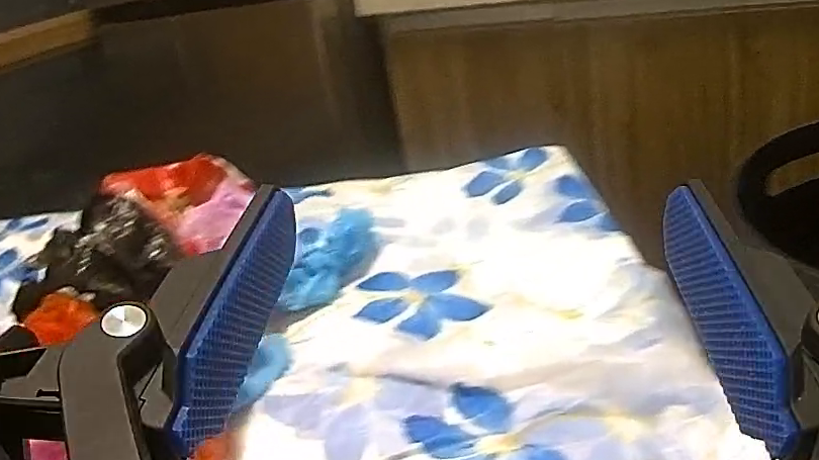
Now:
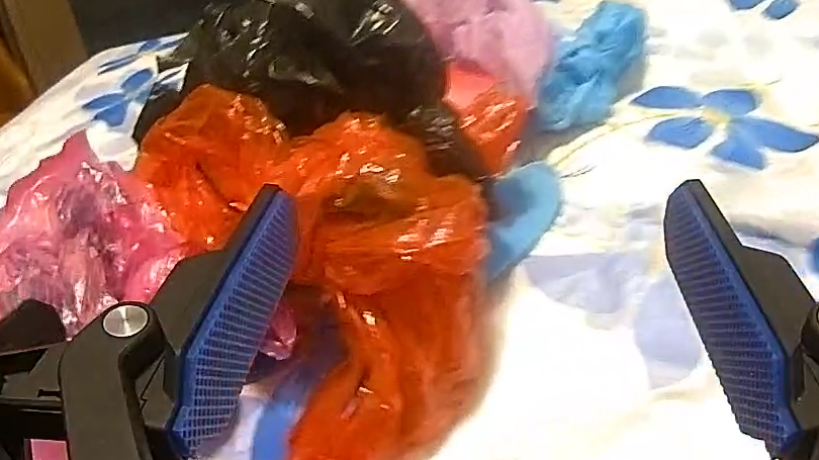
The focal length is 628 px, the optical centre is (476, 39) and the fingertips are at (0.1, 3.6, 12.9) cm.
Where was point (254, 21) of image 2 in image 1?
[82, 246]
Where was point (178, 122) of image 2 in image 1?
[41, 314]
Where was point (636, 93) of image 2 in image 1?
[361, 279]
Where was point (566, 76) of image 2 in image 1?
[303, 271]
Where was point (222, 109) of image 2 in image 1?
[66, 308]
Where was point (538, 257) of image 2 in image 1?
[270, 395]
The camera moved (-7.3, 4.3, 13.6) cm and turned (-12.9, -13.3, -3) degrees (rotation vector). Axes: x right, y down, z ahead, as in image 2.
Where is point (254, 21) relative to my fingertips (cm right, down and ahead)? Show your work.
Same point in image 1: (82, 246)
Lens distortion: too large to triangulate
Depth by eye ≈ 21.9 cm
Right of the camera ≈ -8.1 cm
Down from the camera ≈ -0.7 cm
From the fingertips = (right, down, depth) - fingertips = (-8.1, -0.7, 21.9) - (0.1, 3.6, 12.9) = (-8.2, -4.3, 9.0) cm
Would the fingertips close on that exact spot? no
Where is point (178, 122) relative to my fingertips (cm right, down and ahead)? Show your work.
Same point in image 1: (41, 314)
Lens distortion: too large to triangulate
Depth by eye ≈ 17.5 cm
Right of the camera ≈ -9.1 cm
Down from the camera ≈ 2.5 cm
From the fingertips = (right, down, depth) - fingertips = (-9.1, 2.5, 17.5) - (0.1, 3.6, 12.9) = (-9.2, -1.1, 4.6) cm
Would the fingertips close on that exact spot? no
